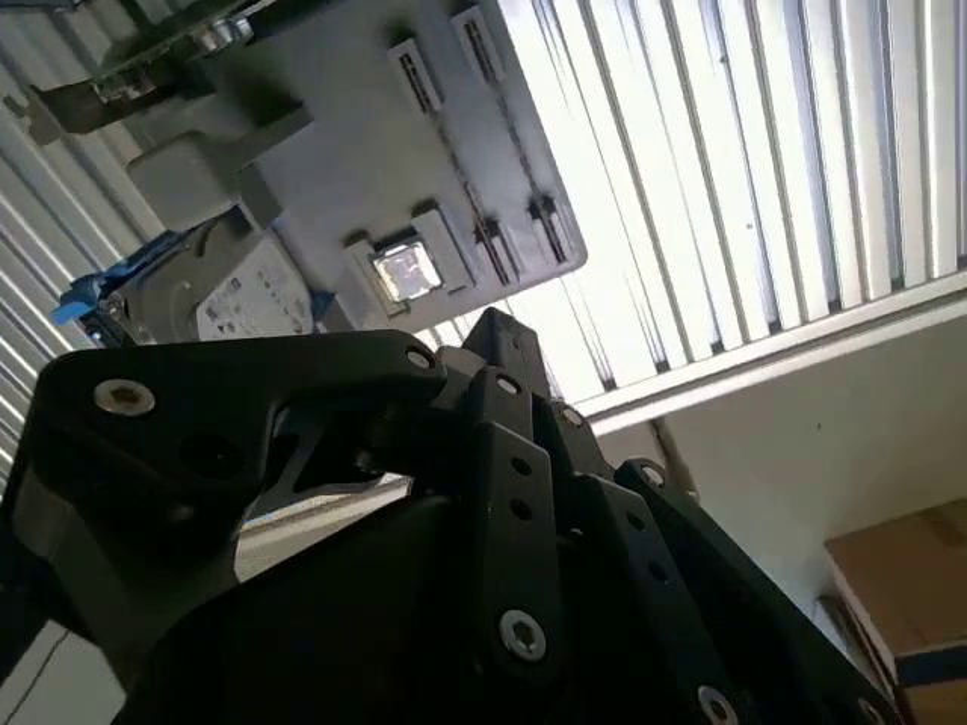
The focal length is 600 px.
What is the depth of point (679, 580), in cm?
8.2
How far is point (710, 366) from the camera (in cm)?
42.1
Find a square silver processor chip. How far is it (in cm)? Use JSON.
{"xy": [408, 272], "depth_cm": 36.5}
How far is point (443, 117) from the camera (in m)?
0.327
